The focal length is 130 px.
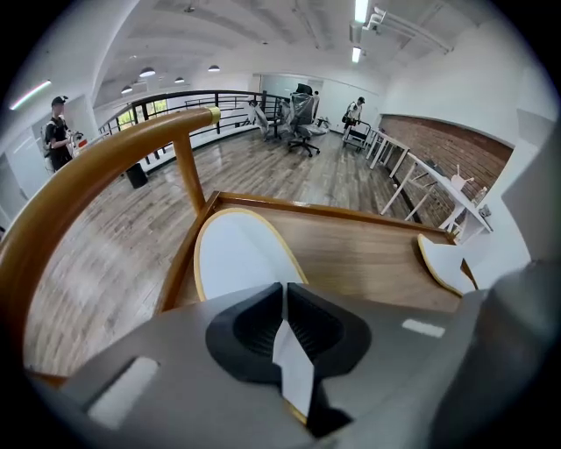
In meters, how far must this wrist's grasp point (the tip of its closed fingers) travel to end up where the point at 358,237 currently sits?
0.138

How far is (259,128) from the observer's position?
335.6 cm

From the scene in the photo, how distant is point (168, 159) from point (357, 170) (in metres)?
3.201

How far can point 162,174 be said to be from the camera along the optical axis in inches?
53.49

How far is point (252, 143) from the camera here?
2.360 m

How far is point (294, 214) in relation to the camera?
0.680 ft

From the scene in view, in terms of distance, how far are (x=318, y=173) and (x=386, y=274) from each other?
6.174 ft

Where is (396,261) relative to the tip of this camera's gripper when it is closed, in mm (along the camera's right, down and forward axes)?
(172, 12, 56)

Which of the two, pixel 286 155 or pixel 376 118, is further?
pixel 376 118

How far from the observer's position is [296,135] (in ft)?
6.788

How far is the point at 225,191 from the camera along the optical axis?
4.165ft

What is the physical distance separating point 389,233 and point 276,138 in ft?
10.438

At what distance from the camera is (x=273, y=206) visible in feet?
0.683

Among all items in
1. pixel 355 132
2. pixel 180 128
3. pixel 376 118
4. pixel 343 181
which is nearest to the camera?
pixel 180 128

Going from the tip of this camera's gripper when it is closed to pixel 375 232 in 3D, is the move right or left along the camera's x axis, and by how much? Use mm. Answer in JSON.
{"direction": "right", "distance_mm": 154}

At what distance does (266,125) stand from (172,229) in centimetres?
251.3

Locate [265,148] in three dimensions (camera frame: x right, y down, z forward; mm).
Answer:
(-315, -1306, 2222)

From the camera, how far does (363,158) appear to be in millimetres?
2934

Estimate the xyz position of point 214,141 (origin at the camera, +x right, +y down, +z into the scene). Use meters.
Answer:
(-1.369, -1.587, 2.259)

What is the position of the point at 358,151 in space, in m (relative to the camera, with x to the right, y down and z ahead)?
(2.275, -2.064, 3.362)

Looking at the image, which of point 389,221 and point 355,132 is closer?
point 389,221

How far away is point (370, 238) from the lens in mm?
192

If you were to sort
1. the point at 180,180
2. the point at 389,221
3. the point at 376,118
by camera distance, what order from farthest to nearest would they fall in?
the point at 376,118, the point at 180,180, the point at 389,221

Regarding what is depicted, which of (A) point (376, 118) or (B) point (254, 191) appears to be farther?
(A) point (376, 118)

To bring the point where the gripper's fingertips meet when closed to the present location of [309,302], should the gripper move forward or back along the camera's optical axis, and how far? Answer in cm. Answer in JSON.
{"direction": "back", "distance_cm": 4.2}

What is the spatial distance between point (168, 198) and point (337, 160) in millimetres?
2788

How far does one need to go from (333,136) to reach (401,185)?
13.666ft
